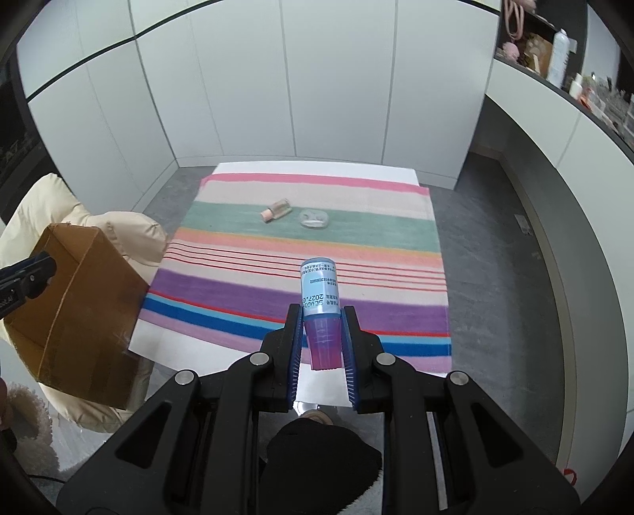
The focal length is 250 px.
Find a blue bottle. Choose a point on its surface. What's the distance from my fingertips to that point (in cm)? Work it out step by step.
Where the fingertips would meet: at (320, 317), depth ~ 12.9 cm
Blue bottle: at (319, 293), depth ~ 12.0 cm
Ahead = object depth - fingertip depth = 12.0 - 12.9 = -0.9 cm
Right of the fingertips ~ -0.1 cm
Down from the fingertips ~ -1.5 cm
Total distance = sqrt(ahead**2 + right**2 + down**2) = sqrt((-0.9)**2 + (-0.1)**2 + (-1.5)**2) = 1.8 cm
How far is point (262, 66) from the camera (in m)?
0.884
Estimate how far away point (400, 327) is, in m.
0.352
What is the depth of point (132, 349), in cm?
32.9
